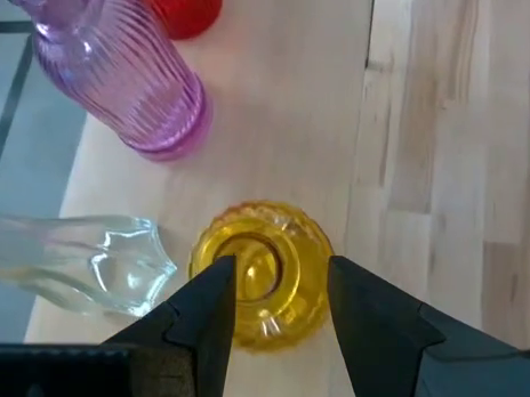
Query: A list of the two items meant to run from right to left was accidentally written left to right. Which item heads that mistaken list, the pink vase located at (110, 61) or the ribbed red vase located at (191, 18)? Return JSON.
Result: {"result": "the pink vase"}
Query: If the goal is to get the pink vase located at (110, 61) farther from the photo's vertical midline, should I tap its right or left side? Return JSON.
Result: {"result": "right"}
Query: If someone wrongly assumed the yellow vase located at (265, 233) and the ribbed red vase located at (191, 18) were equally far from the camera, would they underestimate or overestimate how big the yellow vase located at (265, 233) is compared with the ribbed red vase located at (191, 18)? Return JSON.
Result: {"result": "overestimate"}
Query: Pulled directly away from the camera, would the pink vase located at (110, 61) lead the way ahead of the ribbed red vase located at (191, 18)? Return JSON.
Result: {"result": "no"}
